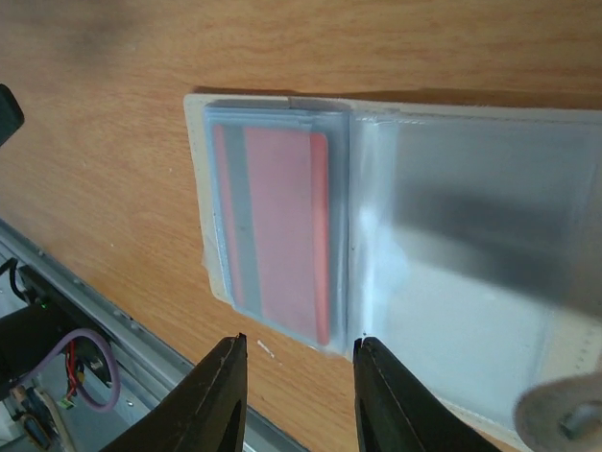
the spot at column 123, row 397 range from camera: 0.381 metres.
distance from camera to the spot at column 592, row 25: 0.079 metres.
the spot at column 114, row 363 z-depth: 0.359 metres.
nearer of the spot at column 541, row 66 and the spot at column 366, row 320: The spot at column 541, row 66.
